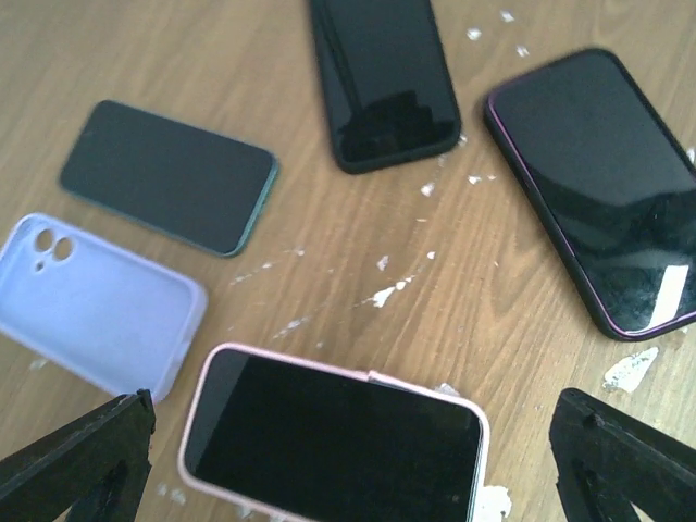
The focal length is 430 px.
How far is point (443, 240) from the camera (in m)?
0.234
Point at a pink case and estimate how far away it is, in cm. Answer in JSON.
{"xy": [375, 377], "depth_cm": 21.3}
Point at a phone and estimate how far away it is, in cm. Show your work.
Location: (294, 439)
Endpoints: (188, 416), (482, 476)
Apparent span = sqrt((482 - 188)**2 + (476 - 416)**2) = 300 px
Real span ~ 15.1 cm
Depth = focal length * real span / apparent span = 430 * 15.1 / 300 = 21.6 cm
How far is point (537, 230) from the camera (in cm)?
22.6
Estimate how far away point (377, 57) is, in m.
0.257
